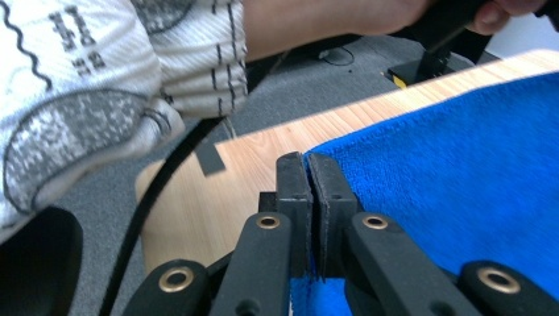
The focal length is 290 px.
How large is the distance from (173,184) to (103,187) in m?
0.981

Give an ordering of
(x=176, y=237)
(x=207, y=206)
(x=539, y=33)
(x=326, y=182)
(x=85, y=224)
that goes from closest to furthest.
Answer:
(x=326, y=182) → (x=176, y=237) → (x=207, y=206) → (x=85, y=224) → (x=539, y=33)

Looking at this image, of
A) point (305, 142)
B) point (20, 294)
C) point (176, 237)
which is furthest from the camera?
point (305, 142)

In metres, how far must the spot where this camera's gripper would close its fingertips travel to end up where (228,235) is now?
0.139

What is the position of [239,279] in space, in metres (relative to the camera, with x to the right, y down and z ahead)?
(-0.007, 0.022, 0.052)

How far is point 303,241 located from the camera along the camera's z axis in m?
0.078

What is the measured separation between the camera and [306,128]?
31.8 centimetres

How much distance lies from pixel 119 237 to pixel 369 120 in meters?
0.909

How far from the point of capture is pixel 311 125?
1.051 ft

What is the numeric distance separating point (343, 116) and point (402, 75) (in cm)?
134.4

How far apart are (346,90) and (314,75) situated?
207 millimetres

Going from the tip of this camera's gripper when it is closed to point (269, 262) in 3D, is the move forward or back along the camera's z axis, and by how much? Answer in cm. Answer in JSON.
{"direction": "back", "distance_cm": 5.6}

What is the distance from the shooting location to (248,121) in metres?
1.302

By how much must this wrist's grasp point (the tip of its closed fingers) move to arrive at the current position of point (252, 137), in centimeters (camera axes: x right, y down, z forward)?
(-3.7, -2.8, 19.7)

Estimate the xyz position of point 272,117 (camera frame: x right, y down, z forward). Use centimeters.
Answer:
(-3.1, -18.3, 131.7)

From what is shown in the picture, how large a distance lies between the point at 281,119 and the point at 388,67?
74.1 centimetres

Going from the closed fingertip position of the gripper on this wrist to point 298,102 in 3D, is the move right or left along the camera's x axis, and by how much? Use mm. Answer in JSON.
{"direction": "right", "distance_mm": 87}

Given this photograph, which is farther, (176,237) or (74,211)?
(74,211)

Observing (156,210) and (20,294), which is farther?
(156,210)

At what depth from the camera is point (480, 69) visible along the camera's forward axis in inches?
15.59

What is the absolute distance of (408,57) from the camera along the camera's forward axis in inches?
65.85

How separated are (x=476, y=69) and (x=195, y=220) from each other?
418 mm

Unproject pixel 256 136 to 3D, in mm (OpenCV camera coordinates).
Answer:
(-24, -23, 310)

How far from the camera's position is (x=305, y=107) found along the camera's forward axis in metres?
1.366

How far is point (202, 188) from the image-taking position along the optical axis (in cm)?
26.3

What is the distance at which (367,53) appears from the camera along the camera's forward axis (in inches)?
67.69
